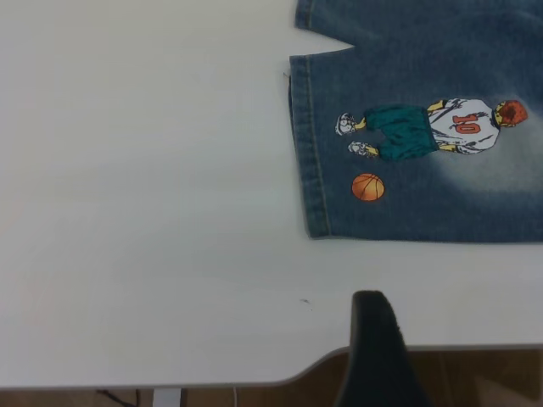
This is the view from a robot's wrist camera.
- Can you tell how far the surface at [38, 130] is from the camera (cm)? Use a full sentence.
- The surface at [38, 130] sits 52.9 centimetres from the camera.
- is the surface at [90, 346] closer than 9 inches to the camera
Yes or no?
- No.
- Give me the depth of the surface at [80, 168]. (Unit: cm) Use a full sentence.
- Relative to the camera, the surface at [80, 168] sits at a depth of 50.0 centimetres.
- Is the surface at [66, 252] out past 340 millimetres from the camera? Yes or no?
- Yes.
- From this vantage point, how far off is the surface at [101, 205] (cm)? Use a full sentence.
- From where the picture was taken, the surface at [101, 205] is about 47.9 centimetres away.
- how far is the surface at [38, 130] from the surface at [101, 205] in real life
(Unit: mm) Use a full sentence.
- As the crow flies, the surface at [101, 205] to the surface at [38, 130] is 121 millimetres.
